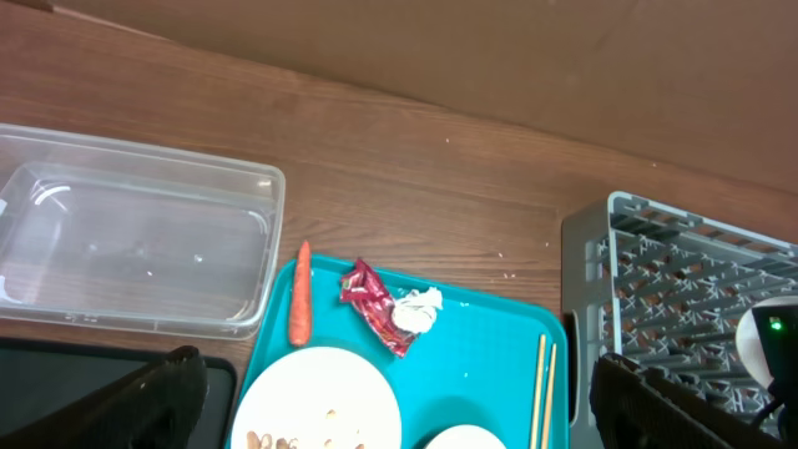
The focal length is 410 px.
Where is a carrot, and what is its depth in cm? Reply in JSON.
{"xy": [301, 317], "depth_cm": 48.4}
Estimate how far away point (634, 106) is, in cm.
66.0
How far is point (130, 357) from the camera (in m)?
0.447
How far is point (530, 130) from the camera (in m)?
0.733
